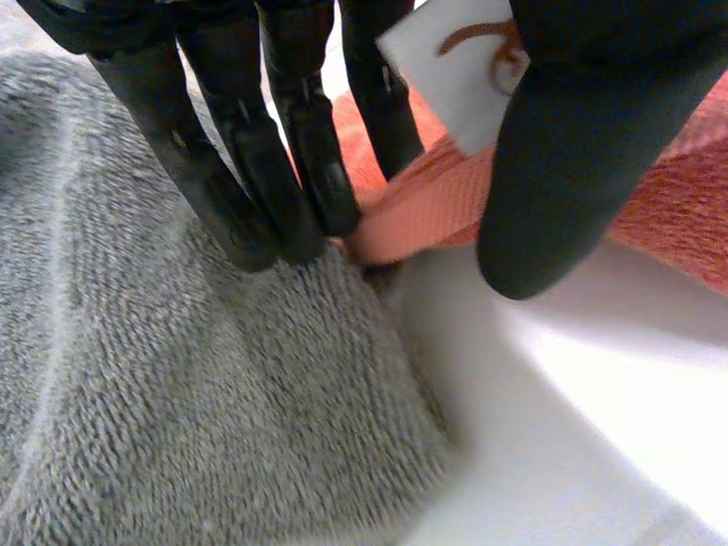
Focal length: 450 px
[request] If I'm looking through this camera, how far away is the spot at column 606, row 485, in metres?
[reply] 0.120
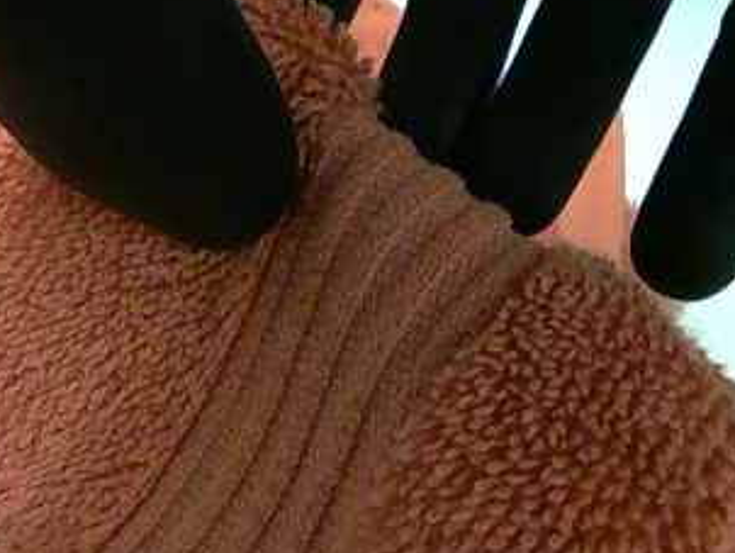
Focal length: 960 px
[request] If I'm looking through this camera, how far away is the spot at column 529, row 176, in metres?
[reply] 0.140
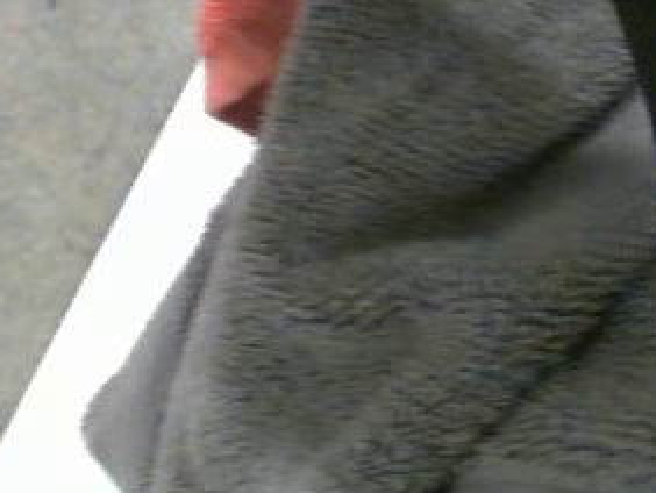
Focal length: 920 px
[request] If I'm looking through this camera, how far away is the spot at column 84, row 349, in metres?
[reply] 0.537
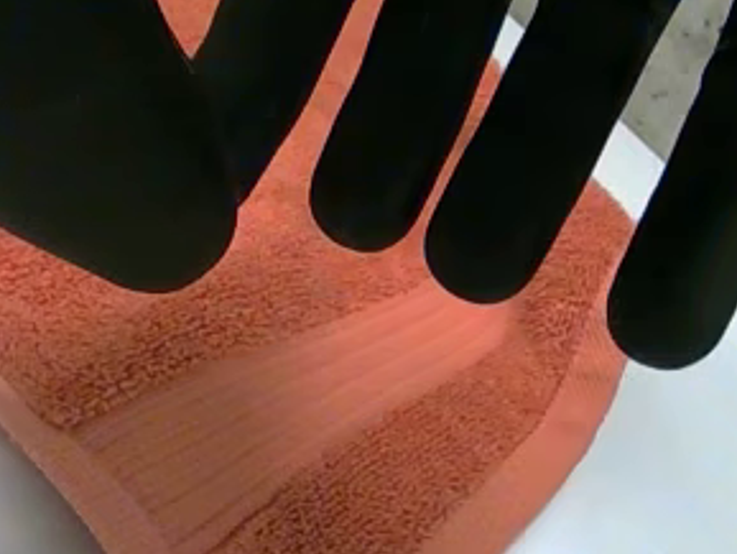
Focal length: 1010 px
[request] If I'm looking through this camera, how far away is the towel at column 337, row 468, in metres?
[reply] 0.219
